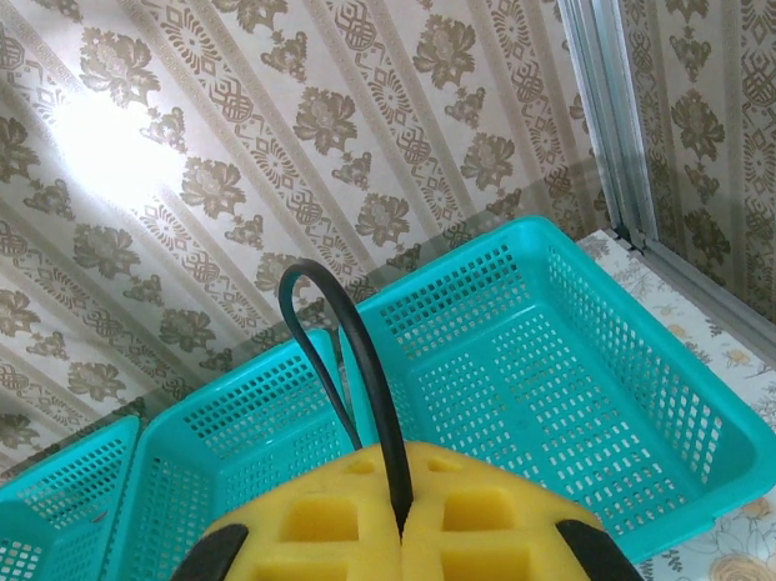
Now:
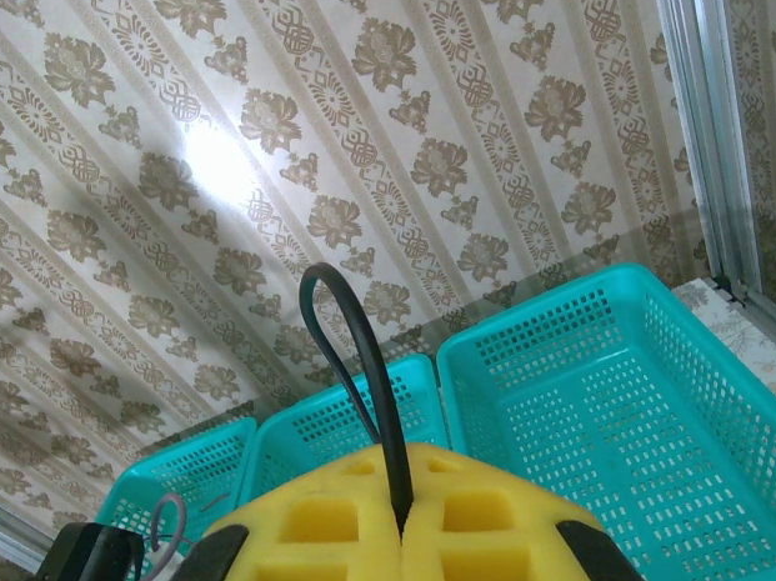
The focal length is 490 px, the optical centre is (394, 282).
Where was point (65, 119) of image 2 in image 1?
out of view
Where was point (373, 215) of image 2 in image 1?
[255, 178]
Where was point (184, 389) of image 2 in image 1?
[56, 392]
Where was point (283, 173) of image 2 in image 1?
[143, 132]
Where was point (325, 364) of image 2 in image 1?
[221, 349]
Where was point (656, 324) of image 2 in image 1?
[560, 276]
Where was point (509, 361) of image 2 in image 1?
[416, 328]
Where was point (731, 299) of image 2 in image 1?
[631, 248]
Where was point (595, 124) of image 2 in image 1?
[488, 69]
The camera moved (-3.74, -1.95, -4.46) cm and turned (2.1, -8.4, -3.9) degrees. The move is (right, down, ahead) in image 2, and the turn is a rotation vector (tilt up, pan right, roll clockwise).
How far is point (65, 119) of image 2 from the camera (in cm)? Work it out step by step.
Same point in image 1: out of view, so can't triangulate
Estimated depth ≈ 51.3 cm
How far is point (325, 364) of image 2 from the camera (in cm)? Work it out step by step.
Same point in image 1: (221, 349)
Lens distortion: small
Without the rotation = (221, 349) rotated by (-2.1, 8.4, 3.9) degrees = (293, 355)
Disparity in x = 293 − 325 = -32 px
Pixels from centre = 293 − 394 = -101 px
Depth = (focal length × move right − pixels from centre × move ahead) ÷ disparity = (490 × (-3.74) − (-101) × (-4.46)) ÷ (-32) = (-1832.6 − 450.46) ÷ (-32) = -2283.06 ÷ (-32) = 71.3 cm
